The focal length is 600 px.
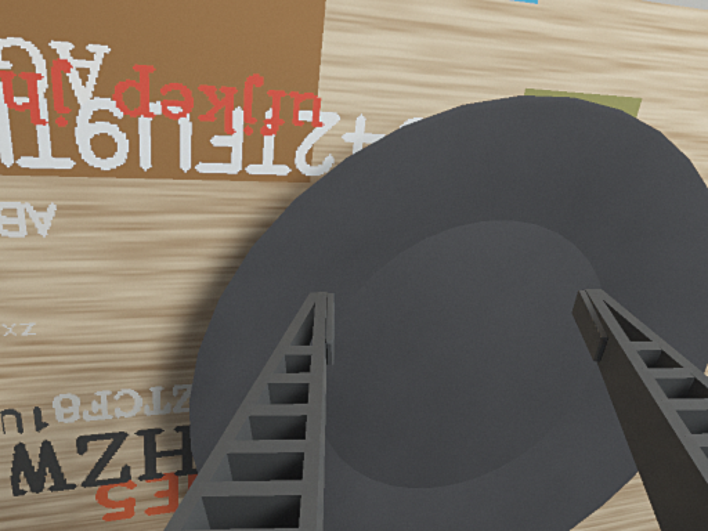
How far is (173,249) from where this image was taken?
0.229 meters

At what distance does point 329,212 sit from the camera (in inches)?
8.75

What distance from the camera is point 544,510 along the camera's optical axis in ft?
1.121

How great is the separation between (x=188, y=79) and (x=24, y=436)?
159 millimetres

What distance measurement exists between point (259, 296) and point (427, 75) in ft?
0.349

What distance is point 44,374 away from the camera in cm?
23.5

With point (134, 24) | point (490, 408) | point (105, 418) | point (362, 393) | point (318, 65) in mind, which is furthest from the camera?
point (490, 408)

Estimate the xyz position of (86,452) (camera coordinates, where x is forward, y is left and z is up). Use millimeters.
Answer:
(256, 114, -80)

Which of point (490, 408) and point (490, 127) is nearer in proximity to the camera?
point (490, 127)

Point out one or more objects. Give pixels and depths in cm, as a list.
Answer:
- plate [470, 311]: 28.0 cm

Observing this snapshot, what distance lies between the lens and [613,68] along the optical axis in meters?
0.252

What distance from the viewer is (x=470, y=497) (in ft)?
1.088

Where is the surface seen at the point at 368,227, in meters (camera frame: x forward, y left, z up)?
(0.237, -0.006, 0.015)

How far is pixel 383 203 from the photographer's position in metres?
0.232

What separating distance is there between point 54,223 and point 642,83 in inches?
9.59

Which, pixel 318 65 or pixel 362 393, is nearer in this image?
pixel 318 65

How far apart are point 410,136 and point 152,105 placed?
90 millimetres

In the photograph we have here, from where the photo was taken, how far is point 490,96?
0.790 feet
